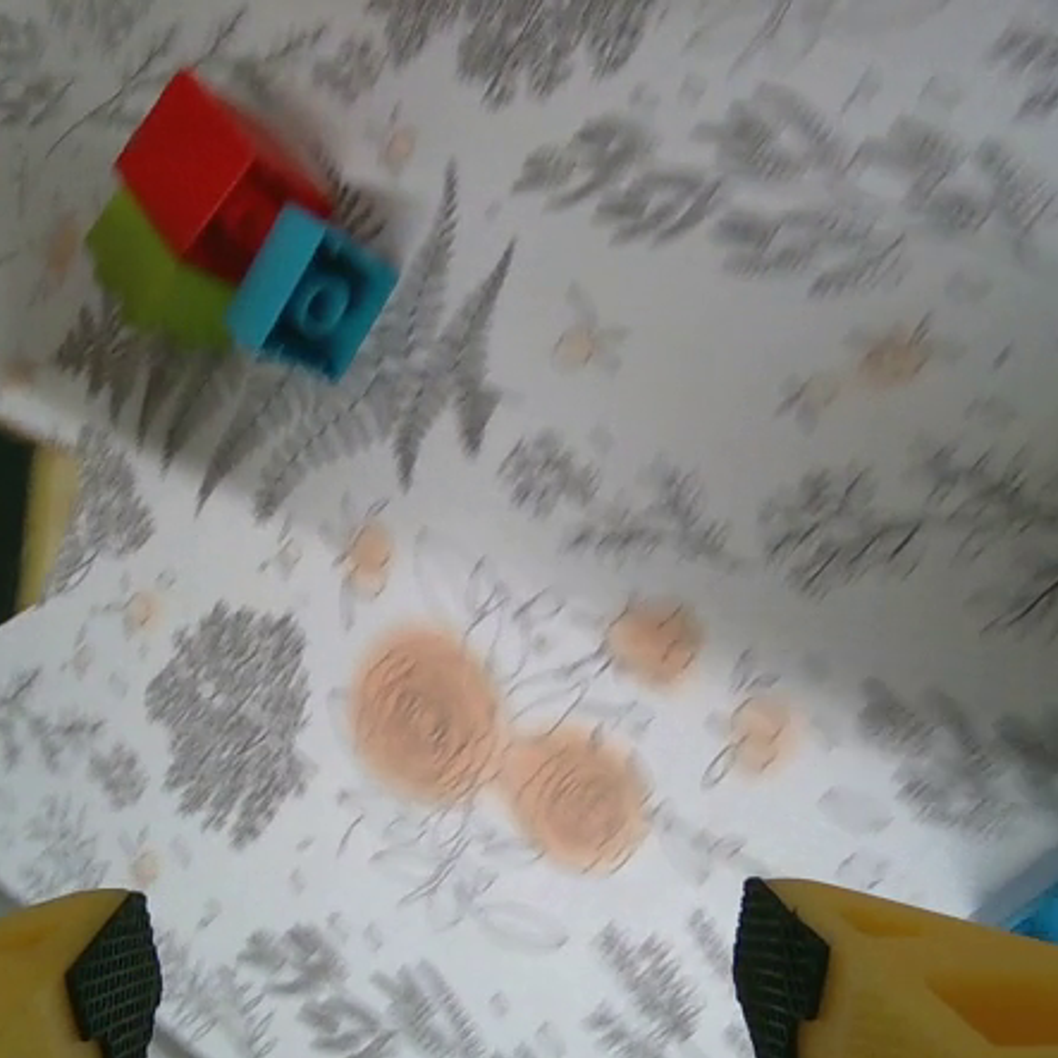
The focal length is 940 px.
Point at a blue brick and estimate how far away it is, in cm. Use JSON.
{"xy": [314, 292], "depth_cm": 21.2}
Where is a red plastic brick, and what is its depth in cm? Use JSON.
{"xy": [206, 173], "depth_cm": 22.0}
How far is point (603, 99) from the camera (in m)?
0.204
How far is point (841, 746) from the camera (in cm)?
17.3
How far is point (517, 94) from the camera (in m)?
0.215
